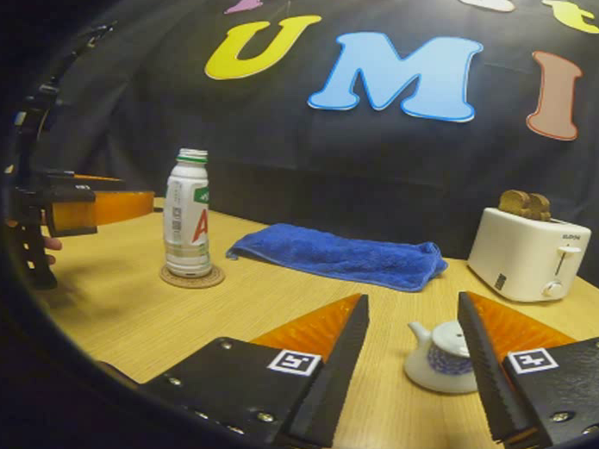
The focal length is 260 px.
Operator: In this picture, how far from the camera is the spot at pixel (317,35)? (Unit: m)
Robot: 0.496
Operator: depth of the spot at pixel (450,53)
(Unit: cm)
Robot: 38.8
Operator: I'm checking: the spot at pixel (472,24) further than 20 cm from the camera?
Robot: Yes
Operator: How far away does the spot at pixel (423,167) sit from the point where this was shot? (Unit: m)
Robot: 0.469
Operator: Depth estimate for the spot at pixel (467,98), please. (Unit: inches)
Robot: 15.8
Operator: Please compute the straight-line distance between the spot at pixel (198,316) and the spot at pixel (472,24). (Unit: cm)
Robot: 84.6
